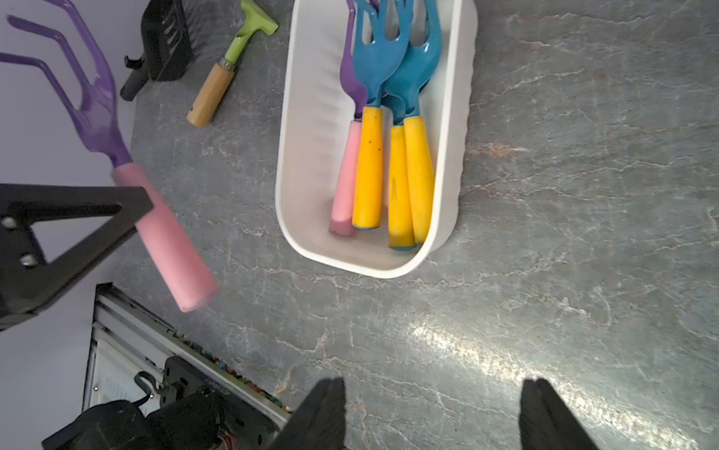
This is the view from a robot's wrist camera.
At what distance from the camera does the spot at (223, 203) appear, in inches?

Its depth is about 20.1 in.

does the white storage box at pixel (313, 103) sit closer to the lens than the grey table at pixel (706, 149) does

No

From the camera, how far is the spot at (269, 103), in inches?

It's about 18.0 in away.

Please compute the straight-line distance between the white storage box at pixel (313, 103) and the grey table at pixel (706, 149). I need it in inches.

About 12.4 in.

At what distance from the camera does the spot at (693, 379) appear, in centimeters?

Around 22.5 cm.

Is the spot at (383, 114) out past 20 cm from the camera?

Yes

